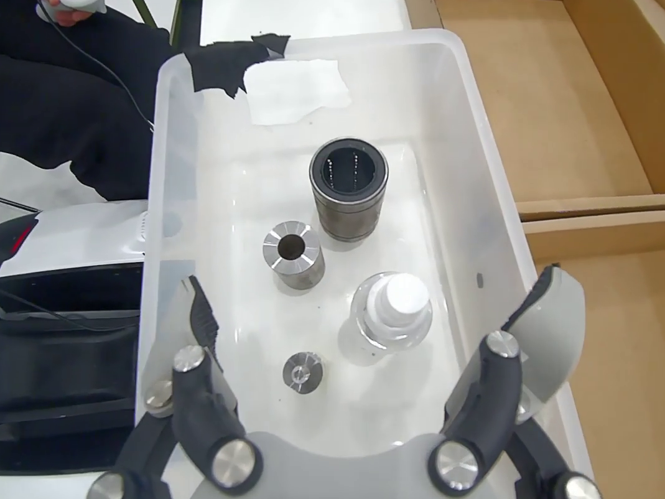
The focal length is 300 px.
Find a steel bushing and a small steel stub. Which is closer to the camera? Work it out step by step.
Steel bushing: pixel (293, 254), depth ≈ 20.8 cm
Small steel stub: pixel (303, 371), depth ≈ 18.1 cm
Comparison: 18.1 < 20.8
Closer to the camera: small steel stub
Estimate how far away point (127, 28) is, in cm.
46.0
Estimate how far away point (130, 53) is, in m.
0.469
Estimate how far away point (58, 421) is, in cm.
46.2
